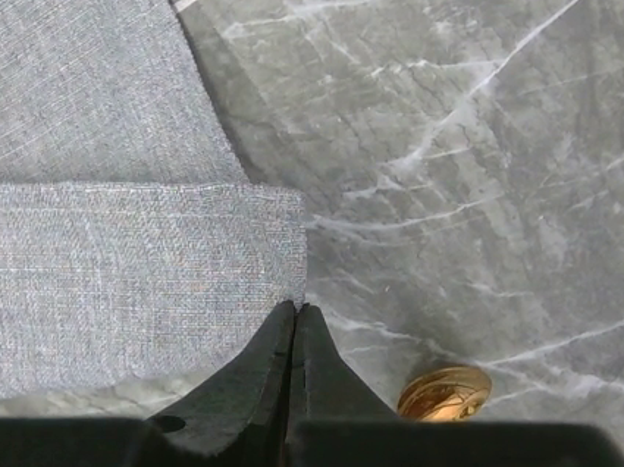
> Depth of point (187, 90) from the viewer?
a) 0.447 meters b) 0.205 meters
b
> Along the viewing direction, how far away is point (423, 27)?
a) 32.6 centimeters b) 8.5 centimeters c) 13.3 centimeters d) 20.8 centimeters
d
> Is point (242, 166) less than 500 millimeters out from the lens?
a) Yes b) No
a
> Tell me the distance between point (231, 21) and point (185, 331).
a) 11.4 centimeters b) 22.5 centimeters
a
